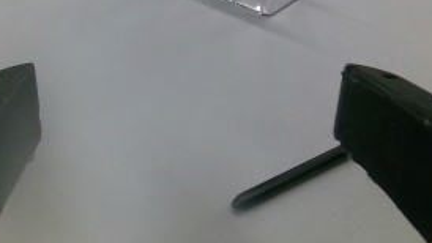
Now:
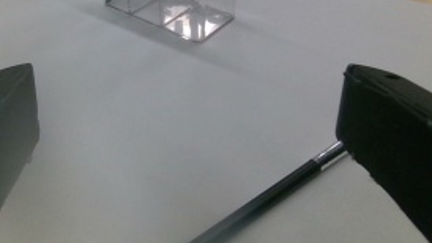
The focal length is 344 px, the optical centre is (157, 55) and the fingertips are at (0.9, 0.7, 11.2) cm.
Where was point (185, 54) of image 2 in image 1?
[252, 26]
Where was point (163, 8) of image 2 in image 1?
out of view
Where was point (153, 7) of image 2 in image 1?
out of view
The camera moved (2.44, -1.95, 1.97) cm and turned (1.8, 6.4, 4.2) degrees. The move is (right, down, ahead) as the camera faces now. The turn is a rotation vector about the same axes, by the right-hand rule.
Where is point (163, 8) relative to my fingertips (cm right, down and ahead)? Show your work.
Same point in image 1: out of view, so can't triangulate
Estimated depth ≈ 29.4 cm
Right of the camera = (x − centre x) × depth / focal length = (163 − 157) × 29.4 / 344 = 0.5 cm
Down from the camera = (y − centre y) × depth / focal length = (8 − 55) × 29.4 / 344 = -4.0 cm
From the fingertips = (right, down, depth) − fingertips = (0.5, -4.0, 29.4) − (0.9, 0.7, 11.2) = (-0.4, -4.7, 18.2) cm
Between the fingers? no
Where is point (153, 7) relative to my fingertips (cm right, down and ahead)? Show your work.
Same point in image 1: out of view, so can't triangulate
Estimated depth ≈ 30.2 cm
Right of the camera = (x − centre x) × depth / focal length = (153 − 157) × 30.2 / 344 = -0.4 cm
Down from the camera = (y − centre y) × depth / focal length = (7 − 55) × 30.2 / 344 = -4.2 cm
From the fingertips = (right, down, depth) − fingertips = (-0.4, -4.2, 30.2) − (0.9, 0.7, 11.2) = (-1.3, -4.9, 19.0) cm
Between the fingers? no
